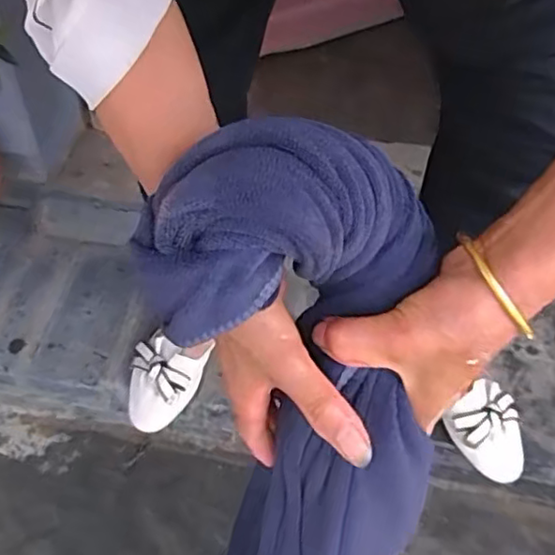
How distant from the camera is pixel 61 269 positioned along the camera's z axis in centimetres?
100.3

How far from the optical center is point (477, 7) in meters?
0.493

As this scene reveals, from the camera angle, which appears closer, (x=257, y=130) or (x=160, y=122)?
(x=257, y=130)

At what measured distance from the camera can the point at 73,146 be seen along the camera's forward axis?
1085 millimetres

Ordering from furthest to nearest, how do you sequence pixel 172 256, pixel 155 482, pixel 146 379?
pixel 155 482
pixel 146 379
pixel 172 256

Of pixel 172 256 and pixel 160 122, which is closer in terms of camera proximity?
pixel 172 256

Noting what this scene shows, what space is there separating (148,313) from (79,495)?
0.866 feet

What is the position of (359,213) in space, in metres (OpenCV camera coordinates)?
(0.039, -0.032, 0.296)

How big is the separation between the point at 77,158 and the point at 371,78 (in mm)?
662

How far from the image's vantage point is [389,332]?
0.309m

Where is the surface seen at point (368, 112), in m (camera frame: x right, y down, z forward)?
(0.199, -0.363, 1.321)

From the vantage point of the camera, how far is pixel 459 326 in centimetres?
30.2

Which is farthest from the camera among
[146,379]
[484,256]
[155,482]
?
[155,482]

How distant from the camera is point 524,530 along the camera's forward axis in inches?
35.92

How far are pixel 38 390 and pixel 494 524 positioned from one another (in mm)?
648

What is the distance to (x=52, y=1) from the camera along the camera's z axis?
0.291 meters

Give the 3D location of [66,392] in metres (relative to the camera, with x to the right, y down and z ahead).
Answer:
(-0.299, 0.155, 0.901)

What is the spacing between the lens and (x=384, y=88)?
1.326m

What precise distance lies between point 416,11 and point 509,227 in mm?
290

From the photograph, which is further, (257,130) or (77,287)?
(77,287)

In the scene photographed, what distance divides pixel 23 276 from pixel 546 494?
82.8cm

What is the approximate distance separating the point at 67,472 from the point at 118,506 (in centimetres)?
8.8

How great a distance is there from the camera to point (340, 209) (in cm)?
28.9
